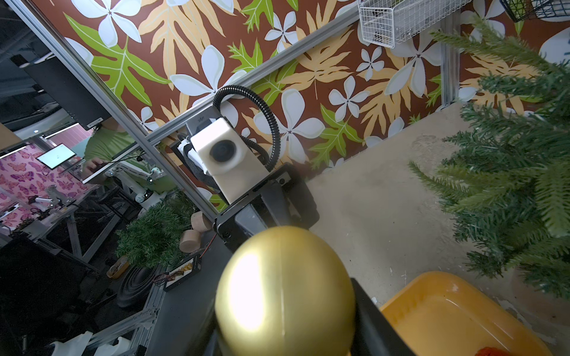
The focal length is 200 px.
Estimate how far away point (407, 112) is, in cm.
78.7
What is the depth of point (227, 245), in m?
0.20
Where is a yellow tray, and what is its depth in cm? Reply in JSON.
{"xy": [446, 319], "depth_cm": 33.8}
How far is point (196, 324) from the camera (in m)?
0.07
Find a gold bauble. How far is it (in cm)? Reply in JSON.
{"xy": [286, 303], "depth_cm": 6.7}
